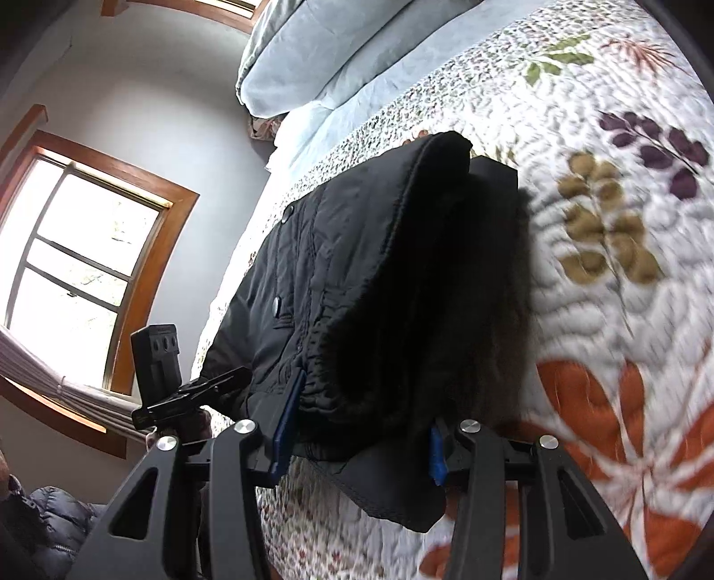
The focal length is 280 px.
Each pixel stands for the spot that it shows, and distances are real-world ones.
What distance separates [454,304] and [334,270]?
0.052 metres

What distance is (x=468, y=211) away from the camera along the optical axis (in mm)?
115

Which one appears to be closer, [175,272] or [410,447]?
[410,447]

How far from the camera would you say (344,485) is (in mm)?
100

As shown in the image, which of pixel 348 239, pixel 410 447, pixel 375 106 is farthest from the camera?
pixel 375 106

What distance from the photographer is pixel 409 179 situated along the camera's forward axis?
0.100 m

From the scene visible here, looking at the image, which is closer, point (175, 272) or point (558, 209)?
point (558, 209)

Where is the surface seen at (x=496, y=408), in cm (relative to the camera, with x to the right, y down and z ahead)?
(7.0, 5.3, 11.8)

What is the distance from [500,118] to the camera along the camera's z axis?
17.5 cm

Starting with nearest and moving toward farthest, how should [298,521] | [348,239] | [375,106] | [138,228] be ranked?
[348,239] → [298,521] → [375,106] → [138,228]

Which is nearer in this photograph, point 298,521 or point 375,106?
point 298,521

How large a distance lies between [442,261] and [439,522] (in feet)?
0.449

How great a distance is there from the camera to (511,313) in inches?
5.07

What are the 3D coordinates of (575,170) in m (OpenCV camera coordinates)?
(0.130, -0.079, 0.109)

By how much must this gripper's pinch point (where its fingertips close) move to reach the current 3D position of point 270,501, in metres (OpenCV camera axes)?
(-0.099, 0.187, 0.108)

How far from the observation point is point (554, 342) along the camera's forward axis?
0.105 meters

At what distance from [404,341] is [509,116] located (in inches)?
8.52

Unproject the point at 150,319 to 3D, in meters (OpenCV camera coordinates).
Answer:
(-1.118, 0.085, 1.172)

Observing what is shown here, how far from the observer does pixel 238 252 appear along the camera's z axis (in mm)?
937

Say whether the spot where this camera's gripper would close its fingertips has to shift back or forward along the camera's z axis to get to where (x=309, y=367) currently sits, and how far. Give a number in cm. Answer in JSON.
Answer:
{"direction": "back", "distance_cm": 2.8}

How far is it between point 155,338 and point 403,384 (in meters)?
0.217

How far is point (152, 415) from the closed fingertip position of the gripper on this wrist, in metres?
0.159

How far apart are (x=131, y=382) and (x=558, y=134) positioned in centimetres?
173.8

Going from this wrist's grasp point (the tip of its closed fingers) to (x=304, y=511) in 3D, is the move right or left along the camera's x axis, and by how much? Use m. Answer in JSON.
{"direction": "left", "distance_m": 0.049}

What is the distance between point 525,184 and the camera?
14.0 centimetres

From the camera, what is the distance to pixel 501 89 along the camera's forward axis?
0.600 feet

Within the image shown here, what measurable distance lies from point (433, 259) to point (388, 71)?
26.76 inches
